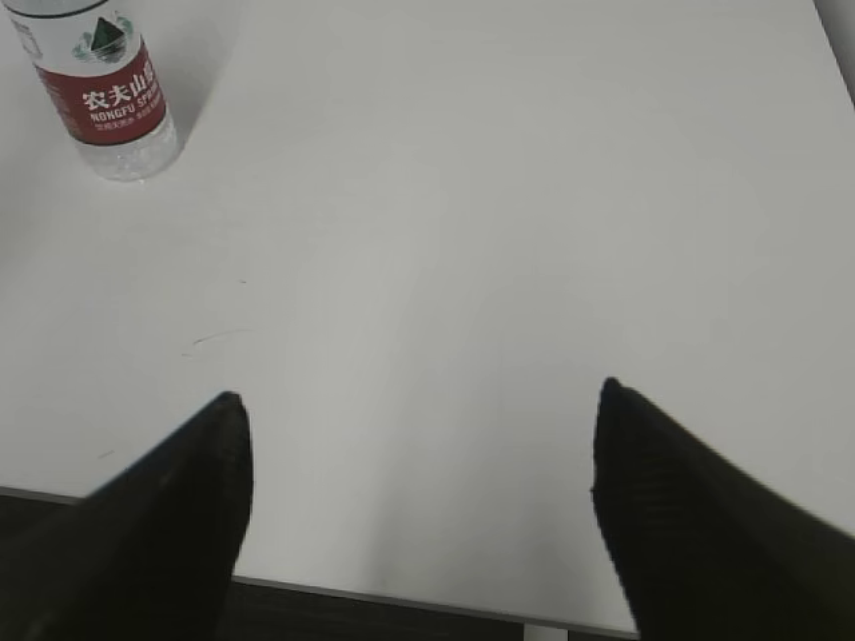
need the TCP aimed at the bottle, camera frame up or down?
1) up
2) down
1
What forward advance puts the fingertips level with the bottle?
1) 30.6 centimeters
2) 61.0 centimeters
1
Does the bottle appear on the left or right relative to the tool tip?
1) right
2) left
2
